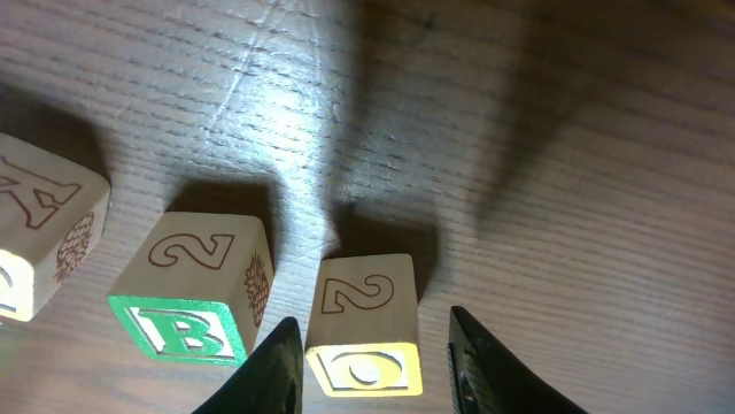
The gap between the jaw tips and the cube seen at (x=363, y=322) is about 0.6 cm.
